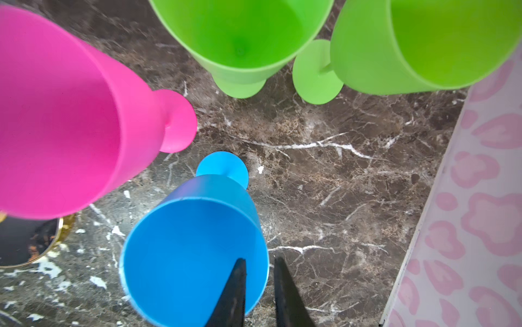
[request] If the picture were flipped upside down, would the pink cup at (53, 158) be above the blue cup at (189, 251)?
[reply] no
[request] If sunlight bounced off a mirror at the green cup at (452, 51) and landed on the pink cup at (53, 158), which way in the frame would the reflected light travel, right or left?
[reply] left
[request] Which direction in the picture, left or right, would the green cup at (452, 51) travel if it were pushed directly away from the gripper?
[reply] right
[request] Quick one, camera's view: which side of the pink cup at (53, 158) is farther from the gripper, left or right?
[reply] left
